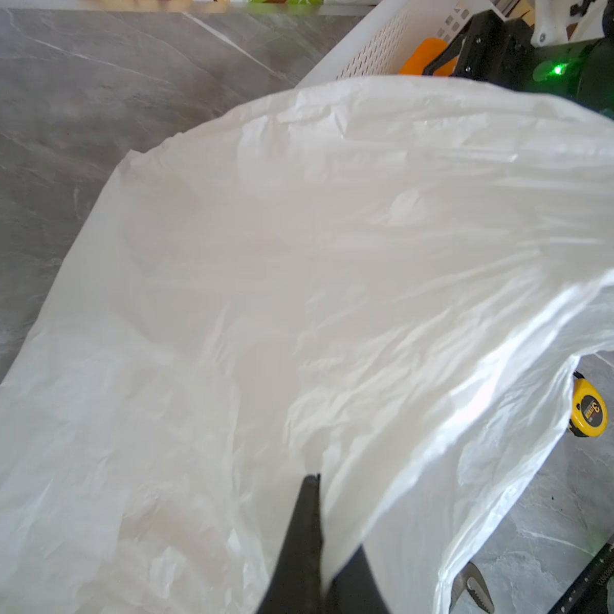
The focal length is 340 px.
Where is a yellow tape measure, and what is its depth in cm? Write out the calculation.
Position in the image: (588, 416)
Edges: (586, 436), (591, 384)
Apparent span = √((591 - 586)² + (436 - 384)²) = 52 px
Physical span ≈ 6.0 cm
Depth = focal length × physical span / apparent span = 340 × 6.0 / 52 = 39.2 cm
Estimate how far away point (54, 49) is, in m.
0.32
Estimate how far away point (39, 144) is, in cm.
29.4
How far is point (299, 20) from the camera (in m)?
0.43
